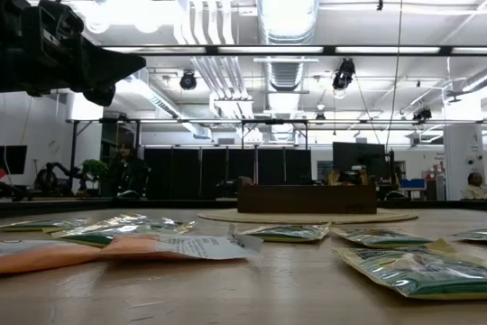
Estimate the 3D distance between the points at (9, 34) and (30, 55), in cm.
14.3
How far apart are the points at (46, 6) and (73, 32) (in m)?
0.041
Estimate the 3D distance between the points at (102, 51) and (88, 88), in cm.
6.8
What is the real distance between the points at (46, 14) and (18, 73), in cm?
9.9
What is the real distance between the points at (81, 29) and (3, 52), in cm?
10.1
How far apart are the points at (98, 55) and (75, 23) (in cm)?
7.4
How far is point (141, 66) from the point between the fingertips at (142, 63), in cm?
0.6
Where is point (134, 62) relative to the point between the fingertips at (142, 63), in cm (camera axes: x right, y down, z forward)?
-0.7, 0.1, -0.7
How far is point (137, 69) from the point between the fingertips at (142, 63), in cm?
1.1
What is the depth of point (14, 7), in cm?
39.5
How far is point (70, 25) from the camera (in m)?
0.407
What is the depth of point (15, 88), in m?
0.387
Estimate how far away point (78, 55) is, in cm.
37.0
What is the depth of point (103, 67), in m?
0.393
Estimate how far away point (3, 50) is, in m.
0.371
